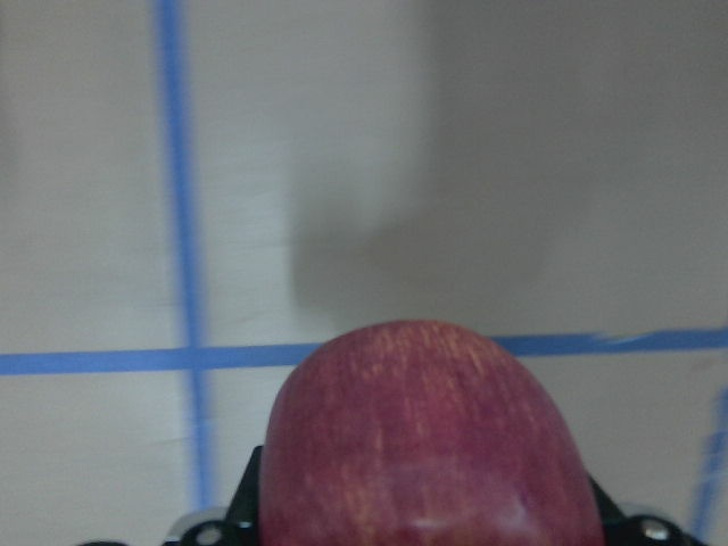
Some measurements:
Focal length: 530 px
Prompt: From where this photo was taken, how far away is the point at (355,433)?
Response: approximately 4.4 in

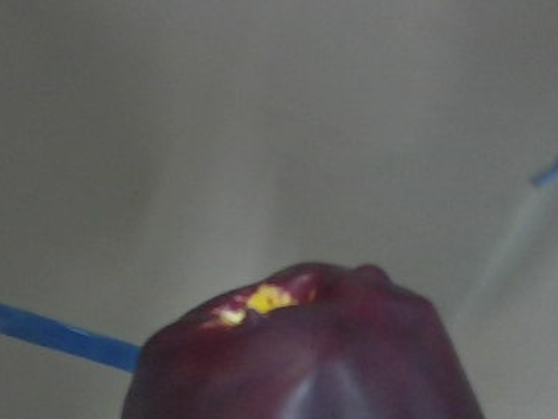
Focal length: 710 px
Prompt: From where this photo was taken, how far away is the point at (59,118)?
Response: approximately 7.4 in

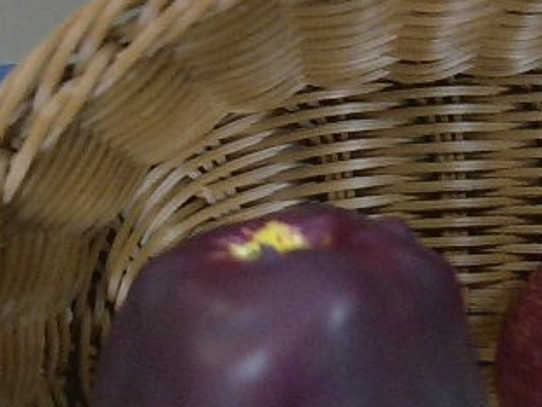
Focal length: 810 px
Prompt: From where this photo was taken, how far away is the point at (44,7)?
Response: approximately 8.6 in

